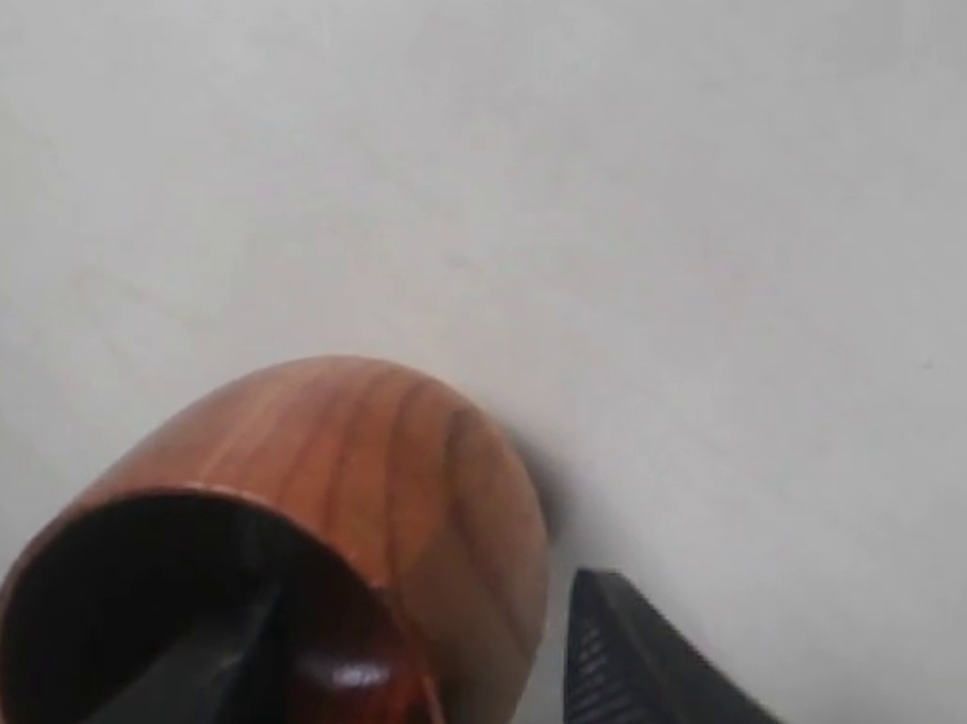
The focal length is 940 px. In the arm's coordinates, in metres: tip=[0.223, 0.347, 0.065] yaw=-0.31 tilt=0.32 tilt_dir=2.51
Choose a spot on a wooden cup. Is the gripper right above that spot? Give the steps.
Wooden cup: at (348, 478)
Spot straight below the gripper: (432, 636)
Offset right in the picture: about -0.011 m
Offset up in the picture: about 0.019 m
Picture right, in the arm's axes = (cos(yaw), sin(yaw)) = (cos(-0.31), sin(-0.31)) = (0.952, -0.305)
Picture up, in the arm's axes = (-sin(yaw), cos(yaw)) = (0.305, 0.952)
Move = offset right * picture right + offset up * picture up = -0.011 * (0.952, -0.305) + 0.019 * (0.305, 0.952) = (-0.005, 0.021) m
Goal = tip + move = (0.223, 0.347) + (-0.005, 0.021) = (0.218, 0.368) m
Length of the move = sqrt((-0.005)^2 + 0.021^2) = 0.022 m
Lined up (within 0.02 m)? 0.022 >= 0.02, so no
